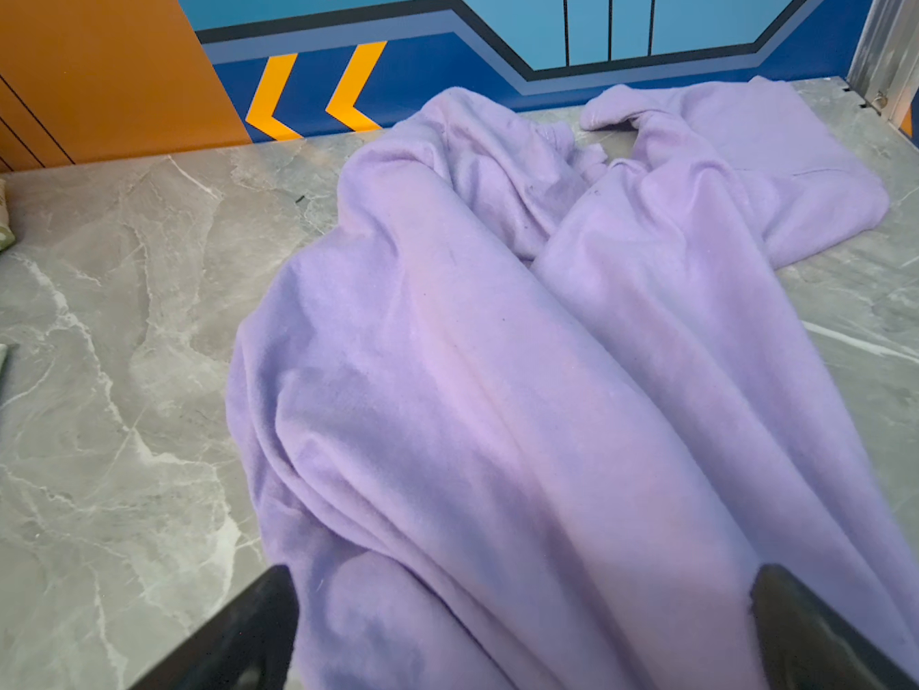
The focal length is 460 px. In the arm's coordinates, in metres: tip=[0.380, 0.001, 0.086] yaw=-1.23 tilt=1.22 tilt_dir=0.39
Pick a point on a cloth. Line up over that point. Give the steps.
Cloth: at (541, 425)
Going straight down, the gripper lands at: (537, 636)
Error right in the image ~ 0.004 m
Error up in the image ~ 0.051 m
Image right, in the arm's axes = (cos(yaw), sin(yaw)) = (cos(-1.23), sin(-1.23)) = (0.334, -0.942)
Image up, in the arm's axes = (-sin(yaw), cos(yaw)) = (0.942, 0.334)
Move = error right * image right + error up * image up = 0.004 * (0.334, -0.942) + 0.051 * (0.942, 0.334) = (0.049, 0.013) m
Goal = tip + move = (0.380, 0.001) + (0.049, 0.013) = (0.429, 0.014) m
Distance to move = sqrt(0.049**2 + 0.013**2) = 0.051 m
Already lined up (within 0.02 m)? 0.051 >= 0.02, so no
